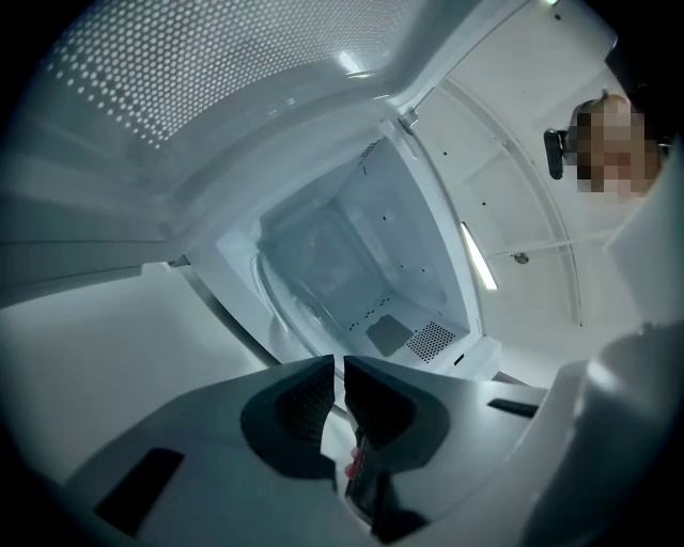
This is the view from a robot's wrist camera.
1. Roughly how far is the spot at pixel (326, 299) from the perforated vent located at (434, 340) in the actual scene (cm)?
25.6
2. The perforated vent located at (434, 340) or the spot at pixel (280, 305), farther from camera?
perforated vent located at (434, 340)
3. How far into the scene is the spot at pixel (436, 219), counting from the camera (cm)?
14.6
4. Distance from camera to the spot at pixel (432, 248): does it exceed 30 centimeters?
Nope.
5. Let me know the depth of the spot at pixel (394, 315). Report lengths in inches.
13.3
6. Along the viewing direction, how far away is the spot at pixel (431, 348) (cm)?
22.1
